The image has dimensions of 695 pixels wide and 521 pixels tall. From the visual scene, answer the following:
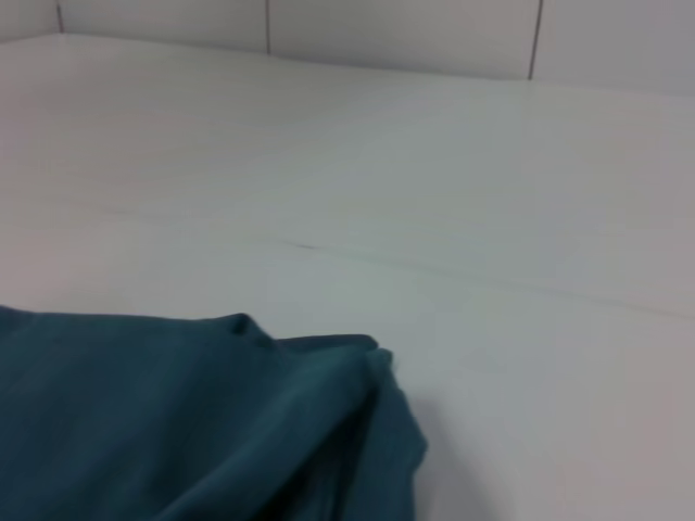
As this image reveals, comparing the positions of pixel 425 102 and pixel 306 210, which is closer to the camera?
pixel 306 210

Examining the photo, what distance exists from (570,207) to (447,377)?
25.3 cm

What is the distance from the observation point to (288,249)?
438 millimetres

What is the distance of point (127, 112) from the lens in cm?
72.1

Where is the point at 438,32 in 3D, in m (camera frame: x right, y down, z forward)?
(0.118, -0.324, 0.924)

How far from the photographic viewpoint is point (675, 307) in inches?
15.14

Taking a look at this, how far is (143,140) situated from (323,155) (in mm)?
174

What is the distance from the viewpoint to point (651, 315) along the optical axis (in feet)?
1.233

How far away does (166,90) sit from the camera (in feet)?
2.662

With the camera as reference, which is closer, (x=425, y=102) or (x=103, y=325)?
(x=103, y=325)

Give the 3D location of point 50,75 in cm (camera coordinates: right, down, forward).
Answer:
(-38.9, -24.2, 85.4)

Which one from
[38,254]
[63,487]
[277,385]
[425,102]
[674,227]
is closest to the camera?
[63,487]

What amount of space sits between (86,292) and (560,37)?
72.4 cm

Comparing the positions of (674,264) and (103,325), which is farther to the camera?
(674,264)

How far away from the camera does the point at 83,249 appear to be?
1.411 feet

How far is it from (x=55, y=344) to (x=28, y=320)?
0.087ft

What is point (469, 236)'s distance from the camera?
18.31 inches

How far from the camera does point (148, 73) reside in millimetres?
888

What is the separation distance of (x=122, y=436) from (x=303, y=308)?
0.139 metres

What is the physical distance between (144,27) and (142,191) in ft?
2.192

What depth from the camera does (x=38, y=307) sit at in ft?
1.204

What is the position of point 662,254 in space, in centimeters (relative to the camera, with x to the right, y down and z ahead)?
(20.8, -0.6, 44.7)

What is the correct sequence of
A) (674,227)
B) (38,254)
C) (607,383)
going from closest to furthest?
1. (607,383)
2. (38,254)
3. (674,227)
